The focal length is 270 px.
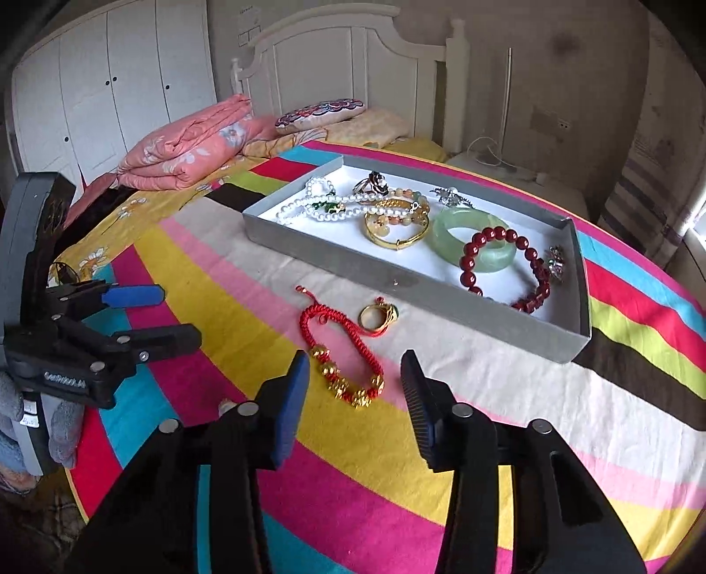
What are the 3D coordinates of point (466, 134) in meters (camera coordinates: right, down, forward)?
(0.446, -0.628, 0.897)

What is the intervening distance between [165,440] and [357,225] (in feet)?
0.76

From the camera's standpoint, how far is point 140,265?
9.64 inches

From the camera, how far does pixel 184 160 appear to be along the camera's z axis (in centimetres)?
79.6

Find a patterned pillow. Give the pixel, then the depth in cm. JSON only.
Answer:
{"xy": [321, 112], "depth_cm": 83.9}

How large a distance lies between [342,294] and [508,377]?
128 mm

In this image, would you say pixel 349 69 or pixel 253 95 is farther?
pixel 253 95

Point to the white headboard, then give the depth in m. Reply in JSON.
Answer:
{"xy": [353, 66], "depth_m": 0.920}

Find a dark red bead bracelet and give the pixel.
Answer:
(524, 264)

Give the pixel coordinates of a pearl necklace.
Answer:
(308, 207)

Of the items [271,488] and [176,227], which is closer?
[271,488]

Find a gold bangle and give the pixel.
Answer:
[397, 238]

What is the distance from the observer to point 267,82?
122.9 centimetres

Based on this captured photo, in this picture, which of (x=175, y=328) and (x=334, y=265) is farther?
(x=334, y=265)

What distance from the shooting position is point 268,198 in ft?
0.81

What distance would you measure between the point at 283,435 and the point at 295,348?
0.10 m

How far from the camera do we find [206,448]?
6.2 centimetres

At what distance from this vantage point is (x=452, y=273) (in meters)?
0.20

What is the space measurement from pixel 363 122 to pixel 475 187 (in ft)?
2.67

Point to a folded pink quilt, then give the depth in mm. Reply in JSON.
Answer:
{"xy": [185, 149], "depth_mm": 791}

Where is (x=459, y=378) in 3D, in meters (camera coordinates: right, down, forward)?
(0.061, 0.051, 0.146)

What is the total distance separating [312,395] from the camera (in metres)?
0.14

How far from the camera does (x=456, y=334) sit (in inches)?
6.64
